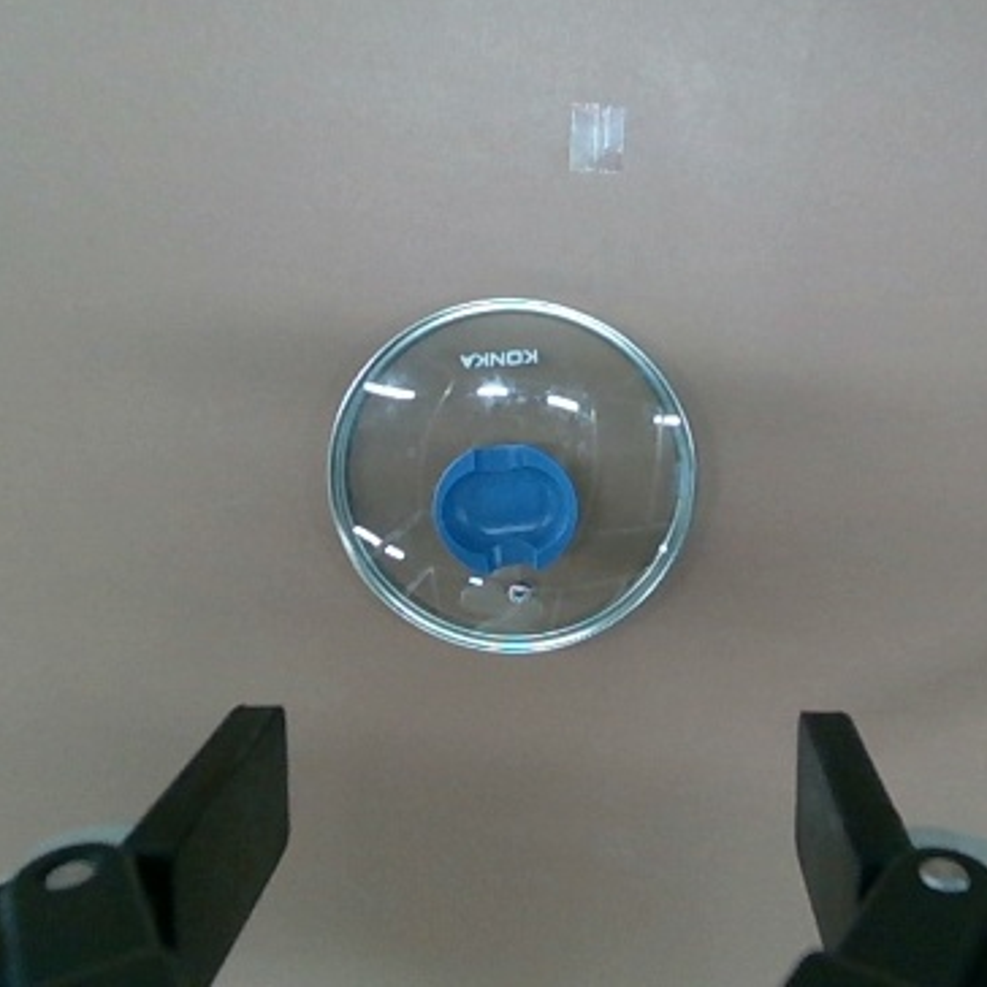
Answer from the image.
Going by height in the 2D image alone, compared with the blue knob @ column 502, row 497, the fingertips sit lower.
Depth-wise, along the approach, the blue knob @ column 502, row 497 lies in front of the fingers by 28.5 cm.
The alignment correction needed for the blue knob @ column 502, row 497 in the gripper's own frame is 3.6 cm left and 2.7 cm down.
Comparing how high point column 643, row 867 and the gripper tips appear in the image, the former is lower.
